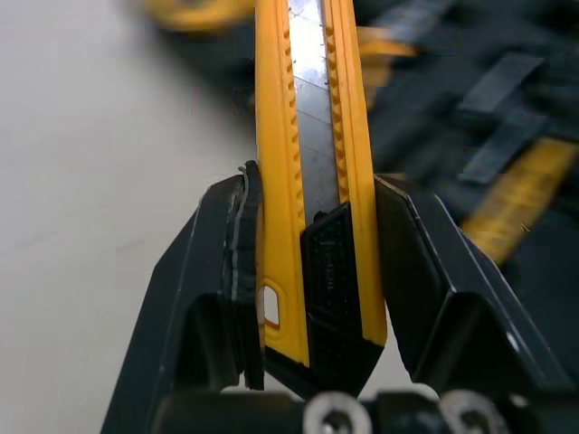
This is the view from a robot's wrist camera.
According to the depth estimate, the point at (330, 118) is 94 millimeters from the camera.
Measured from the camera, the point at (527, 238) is 202 millimeters away.
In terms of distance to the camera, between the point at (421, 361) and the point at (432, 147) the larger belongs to the point at (432, 147).
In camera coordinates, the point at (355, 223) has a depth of 84 millimeters.
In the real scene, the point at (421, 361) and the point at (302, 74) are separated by 75 millimeters, point to point.
